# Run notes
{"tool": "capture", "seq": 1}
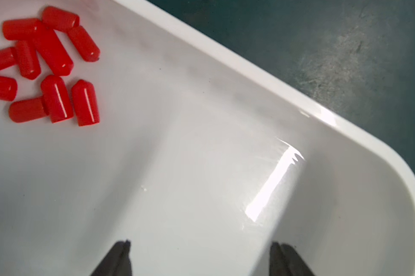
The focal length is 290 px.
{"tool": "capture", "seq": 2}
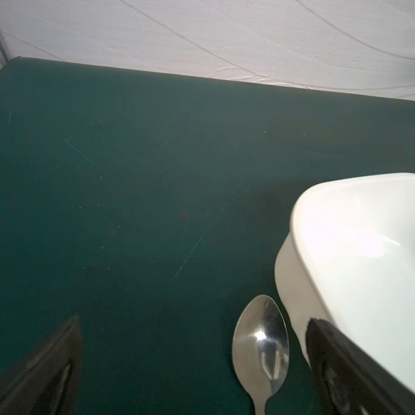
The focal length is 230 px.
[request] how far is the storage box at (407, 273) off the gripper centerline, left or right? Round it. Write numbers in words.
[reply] right eighteen centimetres
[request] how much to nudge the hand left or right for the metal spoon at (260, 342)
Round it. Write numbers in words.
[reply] right four centimetres
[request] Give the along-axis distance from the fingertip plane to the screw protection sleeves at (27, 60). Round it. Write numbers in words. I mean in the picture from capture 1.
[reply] eight centimetres
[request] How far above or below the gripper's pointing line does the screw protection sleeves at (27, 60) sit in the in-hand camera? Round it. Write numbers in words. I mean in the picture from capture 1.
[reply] up four centimetres
